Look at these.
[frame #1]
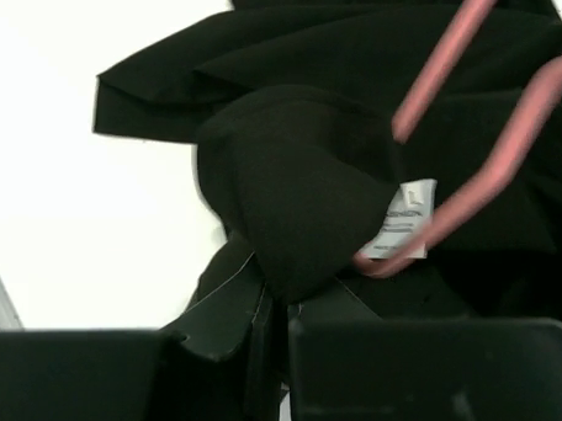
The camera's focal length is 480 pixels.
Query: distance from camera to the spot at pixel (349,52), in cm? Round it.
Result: Roughly 36 cm from the viewpoint.
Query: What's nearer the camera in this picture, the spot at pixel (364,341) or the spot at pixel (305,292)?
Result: The spot at pixel (364,341).
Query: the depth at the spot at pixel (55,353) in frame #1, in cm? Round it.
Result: It's roughly 4 cm from the lens.
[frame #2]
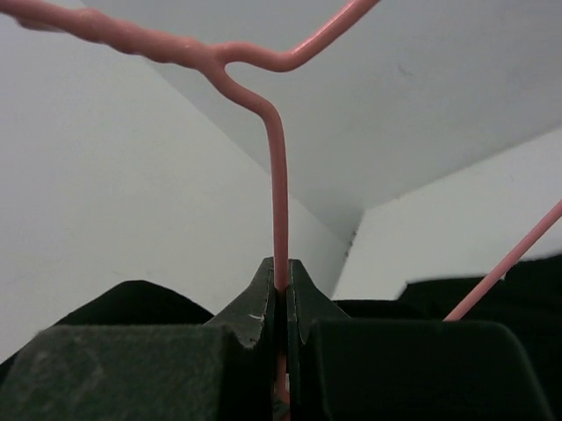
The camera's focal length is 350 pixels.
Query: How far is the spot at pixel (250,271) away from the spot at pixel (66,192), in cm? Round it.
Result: Looks like 35 cm.
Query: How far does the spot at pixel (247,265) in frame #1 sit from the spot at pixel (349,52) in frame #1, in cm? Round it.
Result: Straight line: 29 cm.
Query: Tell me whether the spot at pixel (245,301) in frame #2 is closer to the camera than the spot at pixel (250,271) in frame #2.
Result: yes
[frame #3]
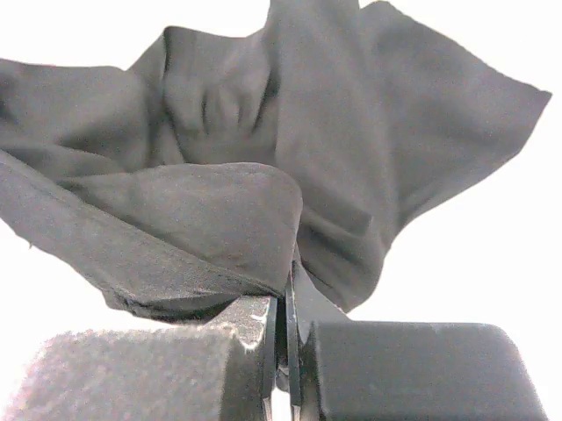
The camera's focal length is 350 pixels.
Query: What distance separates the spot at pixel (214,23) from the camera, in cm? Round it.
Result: Close to 44 cm.
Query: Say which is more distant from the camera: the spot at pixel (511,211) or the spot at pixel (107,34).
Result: The spot at pixel (107,34) is more distant.
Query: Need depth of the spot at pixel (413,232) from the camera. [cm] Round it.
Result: It's 30 cm away.
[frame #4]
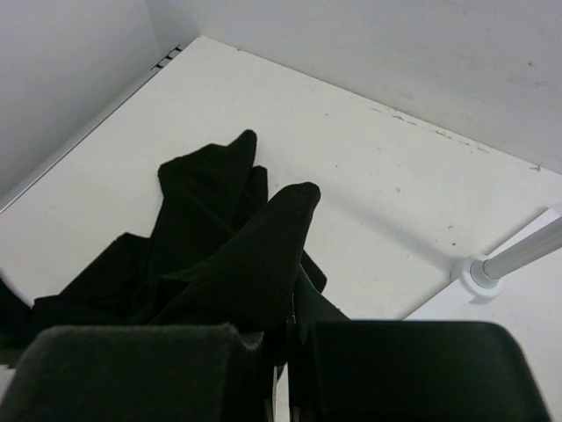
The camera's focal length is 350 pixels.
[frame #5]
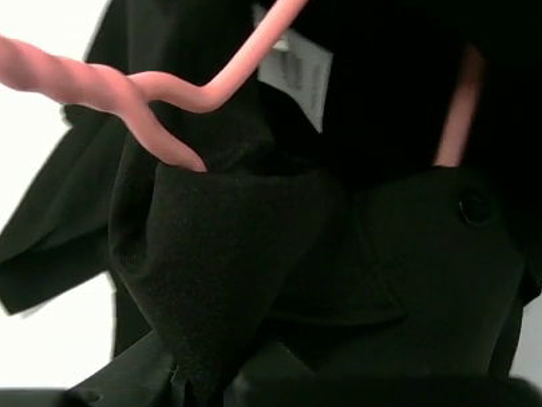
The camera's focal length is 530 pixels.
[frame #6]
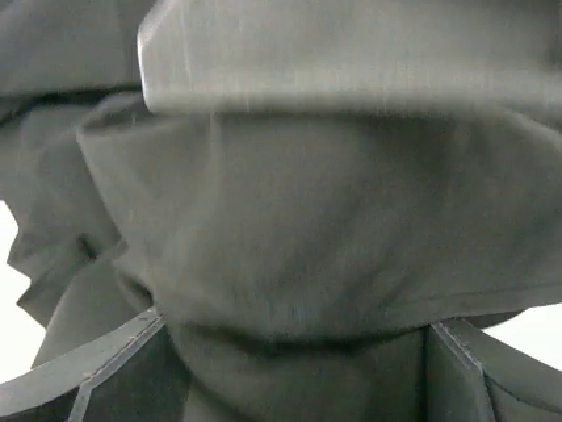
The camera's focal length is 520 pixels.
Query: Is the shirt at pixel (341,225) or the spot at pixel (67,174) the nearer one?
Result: The shirt at pixel (341,225) is closer.
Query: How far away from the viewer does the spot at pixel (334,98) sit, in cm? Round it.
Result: Somewhere near 9 cm.
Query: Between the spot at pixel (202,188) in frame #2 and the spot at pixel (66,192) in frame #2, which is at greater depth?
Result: The spot at pixel (202,188) in frame #2 is farther.
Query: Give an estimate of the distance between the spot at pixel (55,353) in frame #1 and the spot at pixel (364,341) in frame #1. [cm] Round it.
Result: approx 2 cm
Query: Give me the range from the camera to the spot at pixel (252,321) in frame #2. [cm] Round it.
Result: About 8 cm from the camera.
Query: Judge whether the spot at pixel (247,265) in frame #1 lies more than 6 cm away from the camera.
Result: yes
